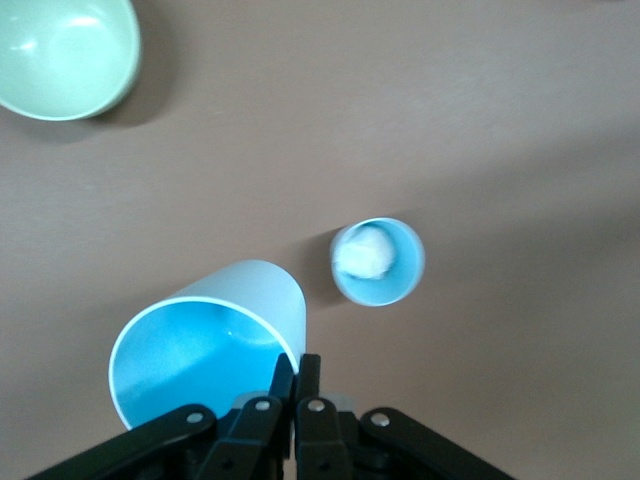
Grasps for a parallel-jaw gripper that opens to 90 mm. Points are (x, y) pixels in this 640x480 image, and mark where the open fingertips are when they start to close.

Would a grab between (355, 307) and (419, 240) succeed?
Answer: Yes

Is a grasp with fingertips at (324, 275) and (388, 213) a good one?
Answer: Yes

